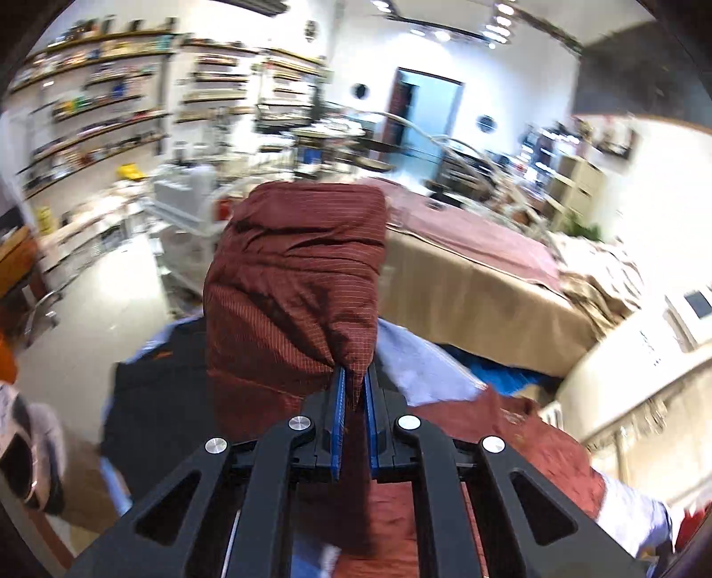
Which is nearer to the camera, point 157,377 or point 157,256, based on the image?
point 157,377

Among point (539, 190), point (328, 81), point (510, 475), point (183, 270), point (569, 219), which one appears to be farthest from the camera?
point (328, 81)

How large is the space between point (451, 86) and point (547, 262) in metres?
4.254

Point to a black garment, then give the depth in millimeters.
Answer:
(155, 400), 323 millimeters

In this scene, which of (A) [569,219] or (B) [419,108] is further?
(B) [419,108]

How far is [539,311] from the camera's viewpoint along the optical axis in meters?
0.965

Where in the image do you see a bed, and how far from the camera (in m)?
[467, 276], 1.006 m

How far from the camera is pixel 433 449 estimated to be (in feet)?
0.201

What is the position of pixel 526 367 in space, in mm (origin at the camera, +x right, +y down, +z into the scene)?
(839, 332, 1129)

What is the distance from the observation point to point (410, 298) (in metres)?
1.124

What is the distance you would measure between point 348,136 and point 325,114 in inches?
46.49

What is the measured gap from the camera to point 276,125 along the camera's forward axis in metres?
3.160

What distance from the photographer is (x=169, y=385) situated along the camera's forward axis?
35.1 cm

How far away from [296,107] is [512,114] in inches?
142.05

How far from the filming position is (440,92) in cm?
358.3

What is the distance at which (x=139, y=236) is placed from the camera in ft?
6.299

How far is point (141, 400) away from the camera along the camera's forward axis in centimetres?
31.3

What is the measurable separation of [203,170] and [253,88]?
3.312 meters

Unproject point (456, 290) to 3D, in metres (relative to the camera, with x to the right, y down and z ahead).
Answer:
(0.405, -0.037, 1.050)
